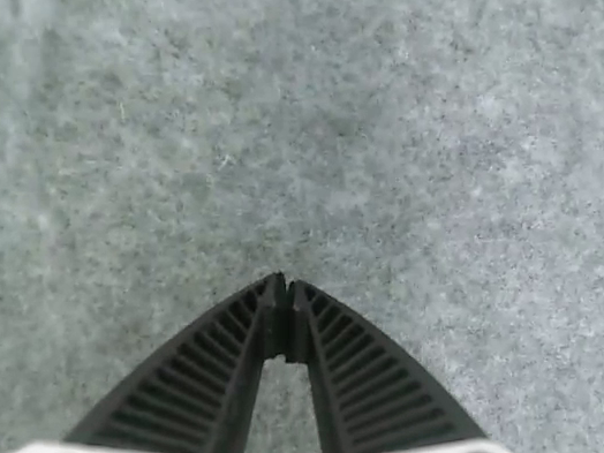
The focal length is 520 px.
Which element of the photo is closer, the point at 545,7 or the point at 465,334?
the point at 465,334

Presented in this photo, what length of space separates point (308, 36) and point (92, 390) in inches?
4.42

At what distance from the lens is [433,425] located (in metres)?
0.083

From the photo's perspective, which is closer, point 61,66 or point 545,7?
point 61,66

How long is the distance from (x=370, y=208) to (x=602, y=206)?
3.32 inches

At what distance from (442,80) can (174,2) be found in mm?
85

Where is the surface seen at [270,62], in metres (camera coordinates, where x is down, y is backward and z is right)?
(-0.048, -0.151, -0.009)

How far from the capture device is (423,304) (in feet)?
0.510

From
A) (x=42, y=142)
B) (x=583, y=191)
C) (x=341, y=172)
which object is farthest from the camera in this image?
(x=583, y=191)

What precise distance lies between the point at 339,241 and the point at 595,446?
104 millimetres

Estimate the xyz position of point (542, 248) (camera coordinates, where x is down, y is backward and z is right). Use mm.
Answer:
(7, -169, 77)

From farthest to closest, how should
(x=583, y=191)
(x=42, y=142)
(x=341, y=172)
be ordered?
(x=583, y=191) > (x=341, y=172) > (x=42, y=142)

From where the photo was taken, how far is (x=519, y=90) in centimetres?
17.4

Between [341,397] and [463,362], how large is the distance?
77 mm

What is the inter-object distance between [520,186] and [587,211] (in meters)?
0.026

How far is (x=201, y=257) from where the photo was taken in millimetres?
139

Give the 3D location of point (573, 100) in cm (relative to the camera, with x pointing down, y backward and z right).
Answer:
(-4.4, -17.9, 9.4)

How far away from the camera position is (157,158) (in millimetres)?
138

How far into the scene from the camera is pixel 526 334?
164 mm

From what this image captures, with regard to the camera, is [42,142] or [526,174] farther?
[526,174]

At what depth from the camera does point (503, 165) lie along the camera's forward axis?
169 mm

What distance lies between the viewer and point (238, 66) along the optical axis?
0.148 metres

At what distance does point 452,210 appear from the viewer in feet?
0.530
